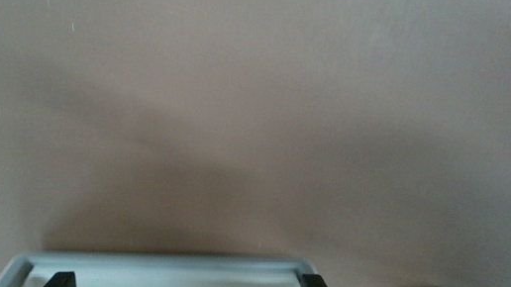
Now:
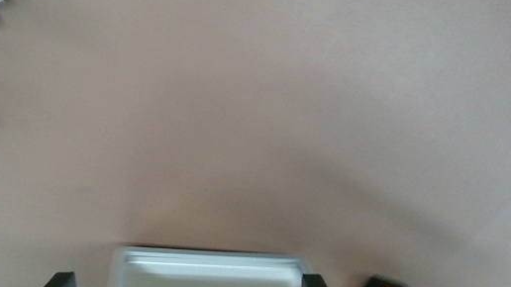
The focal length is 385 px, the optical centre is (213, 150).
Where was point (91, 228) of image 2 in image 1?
out of view
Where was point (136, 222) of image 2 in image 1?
[38, 210]
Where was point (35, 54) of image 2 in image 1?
out of view
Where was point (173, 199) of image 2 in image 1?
[86, 169]
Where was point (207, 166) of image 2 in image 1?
[128, 108]
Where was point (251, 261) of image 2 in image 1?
[224, 269]
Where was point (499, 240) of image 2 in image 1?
out of view
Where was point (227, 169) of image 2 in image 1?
[161, 111]
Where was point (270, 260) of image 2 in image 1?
[257, 266]
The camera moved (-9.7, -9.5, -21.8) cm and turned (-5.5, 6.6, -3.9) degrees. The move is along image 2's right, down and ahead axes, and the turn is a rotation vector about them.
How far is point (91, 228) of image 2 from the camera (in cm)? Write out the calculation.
Match in image 1: out of view, so can't triangulate
Depth by eye ≈ 56.4 cm
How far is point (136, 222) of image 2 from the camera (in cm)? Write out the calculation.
Match in image 1: (38, 210)
Lens distortion: small
With the camera's turn undone = (38, 210) rotated by (5.5, -6.6, 3.9) degrees = (-19, 161)
Shift in x = -19 − 136 = -155 px
Pixels from centre = -19 − 213 = -232 px
Depth = (focal length × move right − pixels from centre × move ahead) ÷ shift = (385 × (-9.7) − (-232) × (-21.8)) ÷ (-155) = (-3734.5 − 5057.6) ÷ (-155) = -8792.1 ÷ (-155) = 56.7 cm
